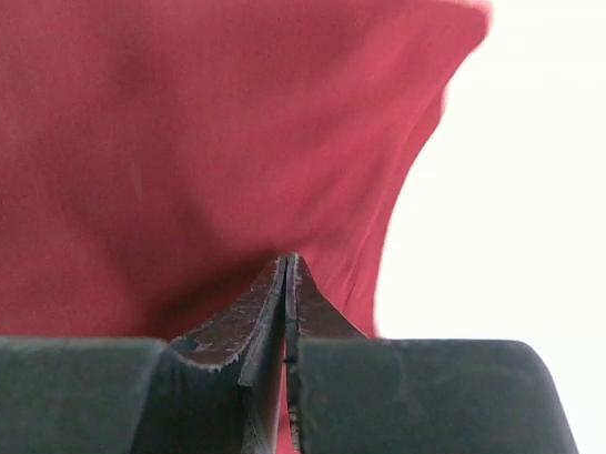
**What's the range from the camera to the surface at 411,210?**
22.3 cm

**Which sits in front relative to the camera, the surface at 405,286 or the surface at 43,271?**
the surface at 43,271

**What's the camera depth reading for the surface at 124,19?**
10.9 cm

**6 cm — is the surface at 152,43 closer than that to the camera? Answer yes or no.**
no

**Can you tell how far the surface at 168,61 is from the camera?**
11.9 cm

